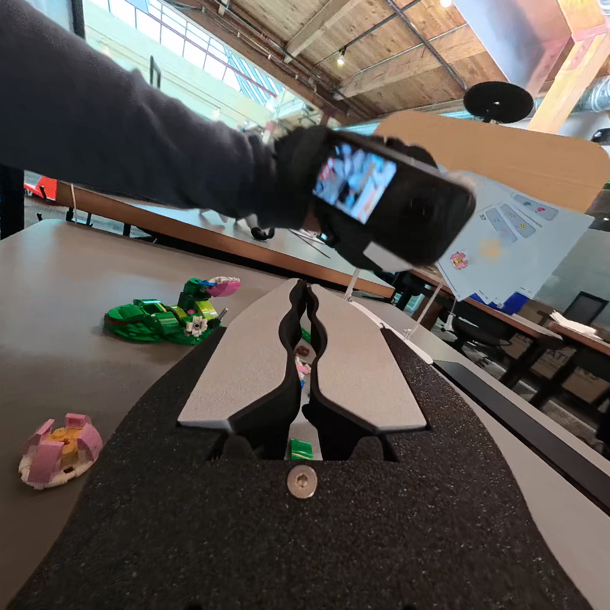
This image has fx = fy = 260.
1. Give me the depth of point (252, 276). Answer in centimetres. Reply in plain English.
Point (252, 276) appears at a camera distance of 49.6 centimetres.
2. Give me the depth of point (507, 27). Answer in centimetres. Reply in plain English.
Point (507, 27) appears at a camera distance of 184.1 centimetres.
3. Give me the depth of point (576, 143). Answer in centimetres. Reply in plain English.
Point (576, 143) appears at a camera distance of 34.1 centimetres.
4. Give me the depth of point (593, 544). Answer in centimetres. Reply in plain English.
Point (593, 544) appears at a camera distance of 21.6 centimetres.
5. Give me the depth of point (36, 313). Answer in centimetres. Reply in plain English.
Point (36, 313) appears at a camera distance of 20.7 centimetres.
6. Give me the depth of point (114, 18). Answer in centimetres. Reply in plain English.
Point (114, 18) appears at a camera distance of 416.4 centimetres.
